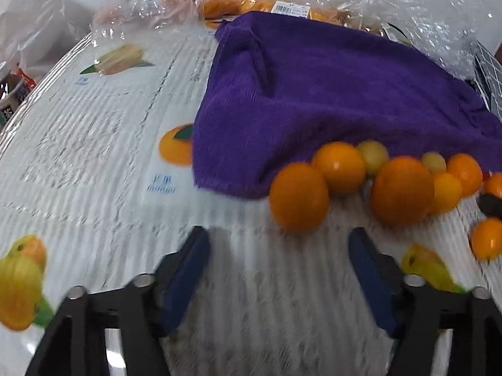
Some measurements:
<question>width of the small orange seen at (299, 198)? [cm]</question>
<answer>Close to 3.0 cm.</answer>
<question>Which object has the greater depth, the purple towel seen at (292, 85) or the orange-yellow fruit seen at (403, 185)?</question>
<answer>Farther: the purple towel</answer>
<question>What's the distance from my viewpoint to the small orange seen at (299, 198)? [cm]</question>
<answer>Maybe 11.9 cm.</answer>
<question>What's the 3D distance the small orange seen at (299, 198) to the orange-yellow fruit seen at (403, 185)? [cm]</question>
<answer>approx 6.1 cm</answer>
